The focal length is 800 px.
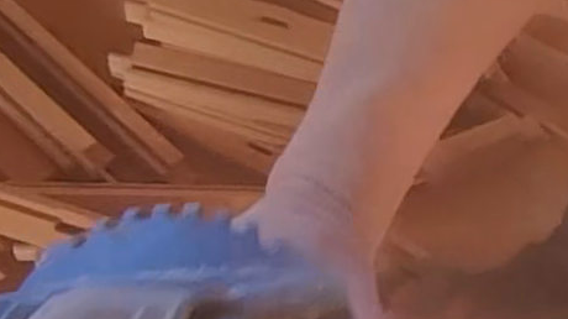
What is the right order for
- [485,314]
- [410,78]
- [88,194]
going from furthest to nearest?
1. [88,194]
2. [485,314]
3. [410,78]

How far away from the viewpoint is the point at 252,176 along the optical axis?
1.03m

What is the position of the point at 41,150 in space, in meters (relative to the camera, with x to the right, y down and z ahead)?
(-0.300, -0.011, 0.996)

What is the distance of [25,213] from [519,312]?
1.860ft

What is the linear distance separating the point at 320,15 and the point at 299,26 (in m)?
0.03

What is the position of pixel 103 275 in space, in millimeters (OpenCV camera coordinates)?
(-36, 23, 158)

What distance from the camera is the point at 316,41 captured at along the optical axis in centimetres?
94.2

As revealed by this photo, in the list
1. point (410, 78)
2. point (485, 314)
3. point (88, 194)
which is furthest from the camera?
point (88, 194)

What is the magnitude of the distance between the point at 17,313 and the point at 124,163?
866 mm

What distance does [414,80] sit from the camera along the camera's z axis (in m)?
0.32

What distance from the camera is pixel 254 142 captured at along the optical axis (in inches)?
40.46

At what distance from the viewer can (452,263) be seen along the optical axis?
1.06m

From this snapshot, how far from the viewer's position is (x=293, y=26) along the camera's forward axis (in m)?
0.95

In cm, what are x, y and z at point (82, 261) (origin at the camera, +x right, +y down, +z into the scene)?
(-4.1, 2.1, 16.2)

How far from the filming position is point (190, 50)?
98.5 cm

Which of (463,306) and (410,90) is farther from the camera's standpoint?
(463,306)

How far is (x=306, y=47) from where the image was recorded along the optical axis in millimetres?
944

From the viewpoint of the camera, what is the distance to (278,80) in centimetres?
98.6

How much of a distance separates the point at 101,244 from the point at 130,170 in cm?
85.3

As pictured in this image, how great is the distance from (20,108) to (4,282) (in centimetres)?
21.6

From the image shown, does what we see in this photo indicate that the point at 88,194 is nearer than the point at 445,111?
No

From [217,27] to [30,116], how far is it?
0.869 ft

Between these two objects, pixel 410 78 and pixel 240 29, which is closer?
pixel 410 78
